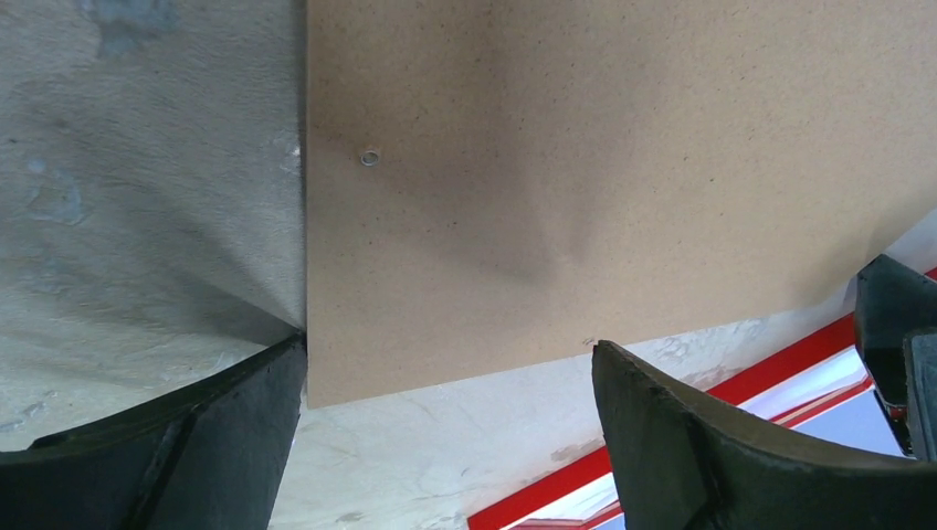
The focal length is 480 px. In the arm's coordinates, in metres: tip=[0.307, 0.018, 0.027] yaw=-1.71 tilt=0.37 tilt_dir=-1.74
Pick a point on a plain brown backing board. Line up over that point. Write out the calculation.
Plain brown backing board: pixel (655, 166)
Where the gripper would land: (436, 314)
Gap right in the picture: about 0.069 m
Gap up in the picture: about 0.044 m
Picture right, in the arm's axes = (cos(yaw), sin(yaw)) = (cos(-1.71), sin(-1.71)) = (-0.139, -0.990)
Picture up, in the arm's axes = (-sin(yaw), cos(yaw)) = (0.990, -0.139)
Move = gap right * picture right + gap up * picture up = 0.069 * (-0.139, -0.990) + 0.044 * (0.990, -0.139) = (0.034, -0.074) m
Target = tip + move = (0.307, 0.018) + (0.034, -0.074) = (0.341, -0.056) m
Distance to move = sqrt(0.034^2 + (-0.074)^2) = 0.081 m
Already lined up (within 0.02 m)? 0.081 >= 0.02, so no
